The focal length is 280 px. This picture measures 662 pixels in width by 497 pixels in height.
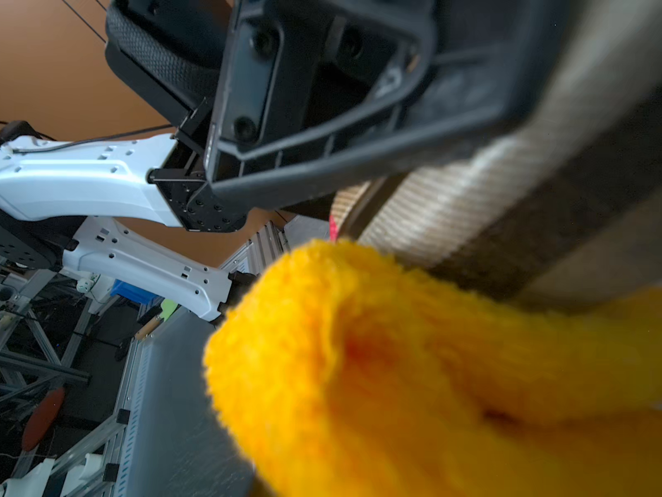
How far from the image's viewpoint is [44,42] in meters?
0.417

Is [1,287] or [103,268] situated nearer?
[103,268]

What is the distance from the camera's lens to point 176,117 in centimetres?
17.7

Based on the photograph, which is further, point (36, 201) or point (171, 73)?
point (36, 201)

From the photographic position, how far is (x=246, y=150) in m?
0.070

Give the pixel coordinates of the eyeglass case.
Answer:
(523, 225)

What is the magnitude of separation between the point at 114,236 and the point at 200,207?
202mm

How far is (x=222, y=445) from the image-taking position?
0.460m

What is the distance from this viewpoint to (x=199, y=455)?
0.475 meters

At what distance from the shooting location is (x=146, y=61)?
0.469 feet

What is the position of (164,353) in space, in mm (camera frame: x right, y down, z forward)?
(-443, 256, 708)

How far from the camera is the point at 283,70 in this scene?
0.238 ft

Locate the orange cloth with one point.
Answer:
[436,378]

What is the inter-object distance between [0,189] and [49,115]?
1.278 feet

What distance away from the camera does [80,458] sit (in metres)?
0.649

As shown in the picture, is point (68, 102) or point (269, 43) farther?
point (68, 102)

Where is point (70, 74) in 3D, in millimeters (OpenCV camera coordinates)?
(-462, -287, 450)

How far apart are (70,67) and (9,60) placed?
87 mm

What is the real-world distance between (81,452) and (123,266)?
2.134 ft
